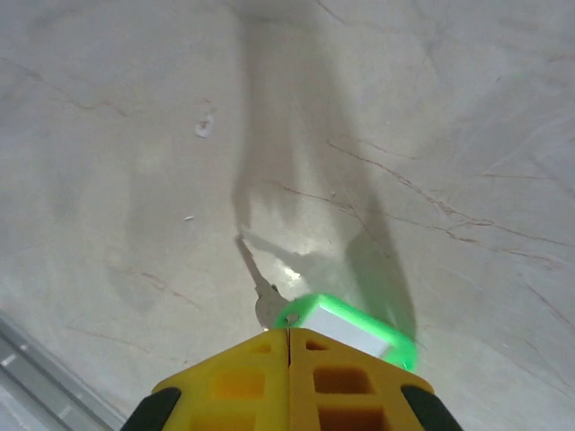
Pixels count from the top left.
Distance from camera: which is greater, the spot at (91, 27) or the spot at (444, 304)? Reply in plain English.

Checking the spot at (91, 27) against the spot at (444, 304), the farther from the camera turns out to be the spot at (91, 27).

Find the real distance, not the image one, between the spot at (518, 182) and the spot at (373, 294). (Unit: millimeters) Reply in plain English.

A straight line from the spot at (518, 182) to the spot at (373, 294) would be 50 mm long.

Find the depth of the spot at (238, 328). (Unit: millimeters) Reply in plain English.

In this image, the depth of the spot at (238, 328) is roughly 137 mm.

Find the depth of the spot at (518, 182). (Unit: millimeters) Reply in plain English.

Relative to the camera, the spot at (518, 182) sits at a depth of 86 mm.

